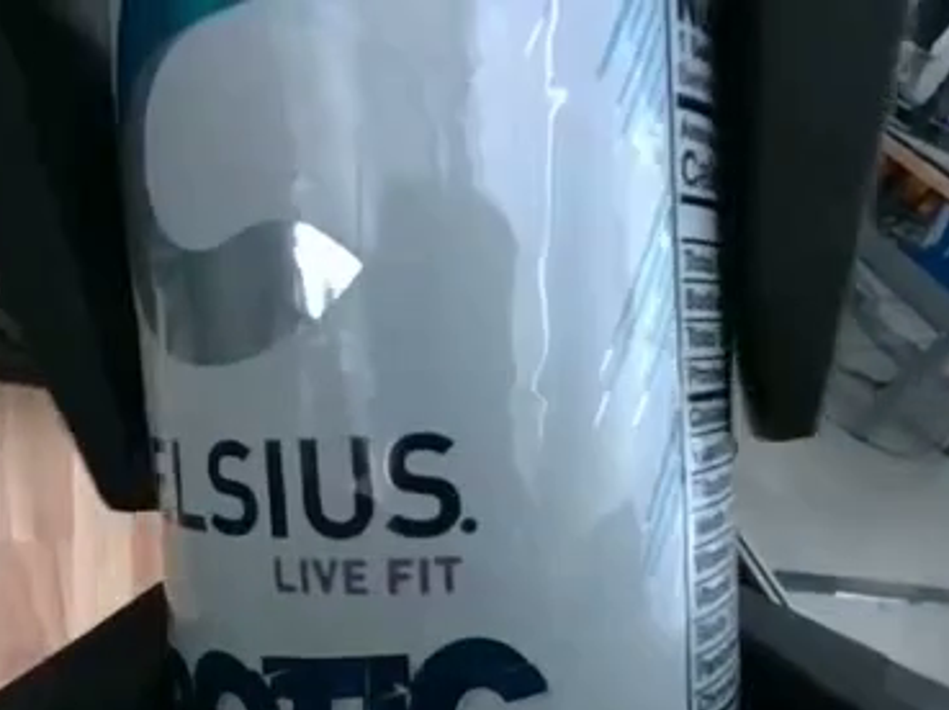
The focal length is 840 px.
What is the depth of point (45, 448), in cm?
44.4
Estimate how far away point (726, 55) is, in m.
0.068
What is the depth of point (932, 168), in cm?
292.1
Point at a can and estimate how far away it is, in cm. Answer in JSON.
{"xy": [420, 165], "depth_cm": 6.2}
